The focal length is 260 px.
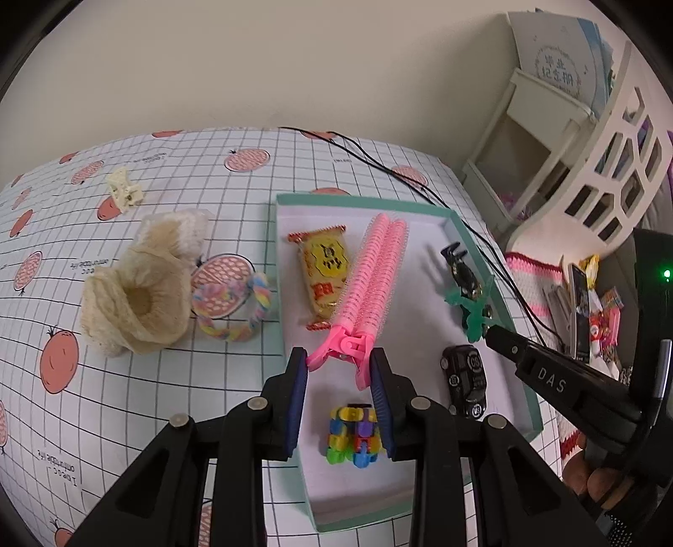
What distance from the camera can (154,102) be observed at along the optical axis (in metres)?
0.315

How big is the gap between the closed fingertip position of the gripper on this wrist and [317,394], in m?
0.071

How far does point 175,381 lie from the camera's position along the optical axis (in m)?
0.164

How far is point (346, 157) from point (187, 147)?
26.8 centimetres

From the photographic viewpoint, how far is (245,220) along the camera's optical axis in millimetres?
265

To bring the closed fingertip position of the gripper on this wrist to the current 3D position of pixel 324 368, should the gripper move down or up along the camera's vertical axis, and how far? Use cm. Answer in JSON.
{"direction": "down", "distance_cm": 2.8}

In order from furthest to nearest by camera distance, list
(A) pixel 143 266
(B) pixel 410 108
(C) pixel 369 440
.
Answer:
1. (B) pixel 410 108
2. (A) pixel 143 266
3. (C) pixel 369 440

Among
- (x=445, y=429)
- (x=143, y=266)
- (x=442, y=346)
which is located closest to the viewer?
(x=445, y=429)

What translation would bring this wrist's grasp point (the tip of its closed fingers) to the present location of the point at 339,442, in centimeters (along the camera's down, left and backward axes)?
(6.2, -0.3, -1.3)

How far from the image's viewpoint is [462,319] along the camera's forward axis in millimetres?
251

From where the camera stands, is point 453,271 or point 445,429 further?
point 453,271

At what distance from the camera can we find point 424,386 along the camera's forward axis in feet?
0.669

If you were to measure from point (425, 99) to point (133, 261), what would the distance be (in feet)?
1.816

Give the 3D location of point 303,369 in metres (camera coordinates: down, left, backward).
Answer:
(0.034, 0.013, -0.106)

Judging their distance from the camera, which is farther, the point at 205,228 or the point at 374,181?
the point at 374,181

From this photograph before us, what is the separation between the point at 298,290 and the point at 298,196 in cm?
10.2

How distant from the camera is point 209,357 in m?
0.181

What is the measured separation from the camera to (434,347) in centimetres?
22.6

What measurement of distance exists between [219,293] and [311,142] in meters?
0.320

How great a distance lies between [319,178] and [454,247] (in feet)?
0.652

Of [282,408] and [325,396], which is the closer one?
[282,408]

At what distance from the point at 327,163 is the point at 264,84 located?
0.222 metres

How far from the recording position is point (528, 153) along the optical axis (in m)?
0.468

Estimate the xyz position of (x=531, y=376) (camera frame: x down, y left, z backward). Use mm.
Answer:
(45, -103, -100)

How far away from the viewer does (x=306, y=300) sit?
22.5cm

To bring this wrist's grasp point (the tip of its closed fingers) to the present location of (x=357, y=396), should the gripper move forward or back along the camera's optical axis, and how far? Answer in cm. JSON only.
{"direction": "forward", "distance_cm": 5.9}

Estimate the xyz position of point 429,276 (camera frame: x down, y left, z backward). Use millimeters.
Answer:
(-14, -104, -272)
